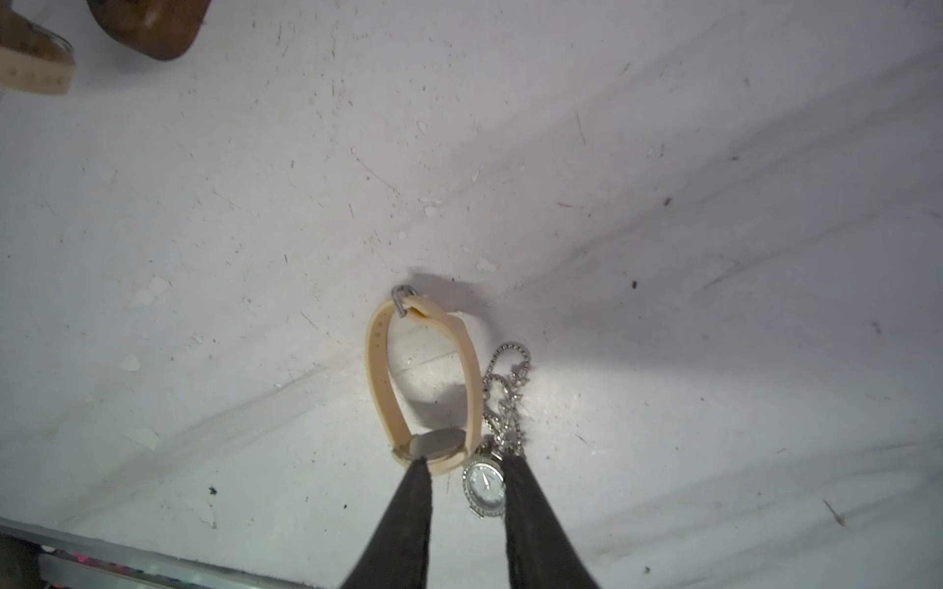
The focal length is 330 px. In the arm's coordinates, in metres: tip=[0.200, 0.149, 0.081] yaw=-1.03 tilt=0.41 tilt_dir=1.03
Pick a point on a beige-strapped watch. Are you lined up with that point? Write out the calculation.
Beige-strapped watch: at (377, 366)
Going straight down, the gripper lands at: (495, 385)
Offset right in the image ≈ -0.059 m
Offset up in the image ≈ 0.006 m
Image right, in the arm's axes = (cos(yaw), sin(yaw)) = (cos(-1.03), sin(-1.03)) = (0.515, -0.857)
Image up, in the arm's axes = (-sin(yaw), cos(yaw)) = (0.857, 0.515)
Move = offset right × image right + offset up × image up = -0.059 × (0.515, -0.857) + 0.006 × (0.857, 0.515) = (-0.025, 0.054) m
Goal = tip + move = (0.200, 0.149) + (-0.025, 0.054) = (0.175, 0.203) m
Distance to move = √((-0.025)² + 0.054²) = 0.060 m
Lined up (within 0.02 m)? 0.060 ≥ 0.02, so no
